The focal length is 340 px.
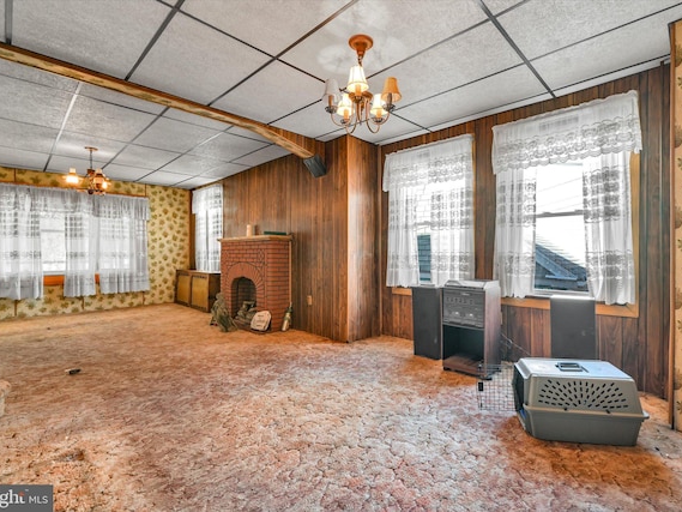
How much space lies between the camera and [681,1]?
6.33 feet

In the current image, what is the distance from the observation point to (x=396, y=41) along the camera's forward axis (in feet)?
7.71

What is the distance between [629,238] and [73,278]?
26.6ft

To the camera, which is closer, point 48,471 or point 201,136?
point 48,471

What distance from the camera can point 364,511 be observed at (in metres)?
1.47

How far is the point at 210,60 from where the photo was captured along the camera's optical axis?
2.65m

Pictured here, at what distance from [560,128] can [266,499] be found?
359 centimetres

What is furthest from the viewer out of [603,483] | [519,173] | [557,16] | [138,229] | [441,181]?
[138,229]

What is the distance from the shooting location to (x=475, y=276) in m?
3.70

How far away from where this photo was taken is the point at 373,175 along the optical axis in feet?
15.2

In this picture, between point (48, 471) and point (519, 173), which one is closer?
point (48, 471)

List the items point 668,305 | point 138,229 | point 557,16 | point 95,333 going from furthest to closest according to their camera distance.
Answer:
point 138,229 → point 95,333 → point 668,305 → point 557,16

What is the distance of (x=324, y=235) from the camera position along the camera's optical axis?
181 inches

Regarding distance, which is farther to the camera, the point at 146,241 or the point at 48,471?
the point at 146,241

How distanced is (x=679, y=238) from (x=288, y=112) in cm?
339

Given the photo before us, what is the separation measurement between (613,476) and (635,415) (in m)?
0.40

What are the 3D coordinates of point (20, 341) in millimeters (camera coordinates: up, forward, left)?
(-1089, 4529, 4082)

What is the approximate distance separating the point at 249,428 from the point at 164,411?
700 mm

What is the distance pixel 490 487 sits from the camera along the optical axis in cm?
160

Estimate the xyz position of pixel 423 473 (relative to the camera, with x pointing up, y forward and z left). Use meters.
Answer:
(-1.10, 1.72, -0.42)

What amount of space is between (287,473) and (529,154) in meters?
3.32

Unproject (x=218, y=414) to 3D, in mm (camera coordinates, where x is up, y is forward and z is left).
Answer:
(-1093, 2392, 839)

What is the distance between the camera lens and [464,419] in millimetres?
2258
